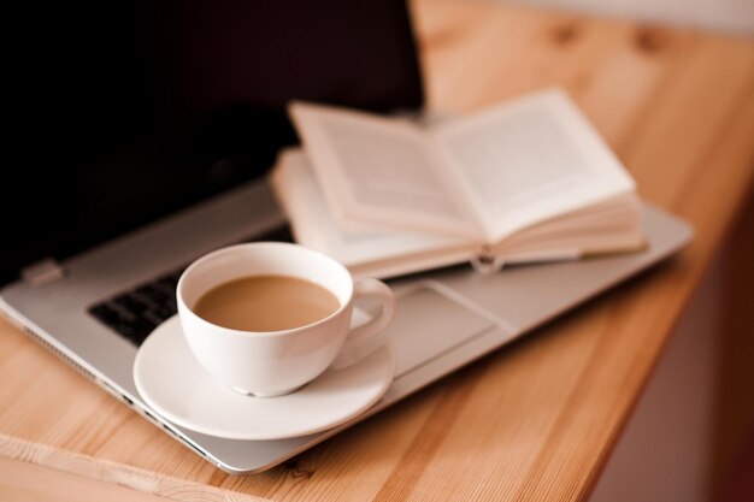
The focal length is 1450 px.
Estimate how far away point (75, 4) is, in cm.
90.7
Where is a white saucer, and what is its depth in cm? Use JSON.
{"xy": [242, 412], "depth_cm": 76.6}
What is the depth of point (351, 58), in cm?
109.9
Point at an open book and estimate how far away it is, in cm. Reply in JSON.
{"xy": [455, 188], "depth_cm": 96.8}
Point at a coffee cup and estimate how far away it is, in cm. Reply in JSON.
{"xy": [276, 317], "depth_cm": 78.0}
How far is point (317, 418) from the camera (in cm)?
76.4
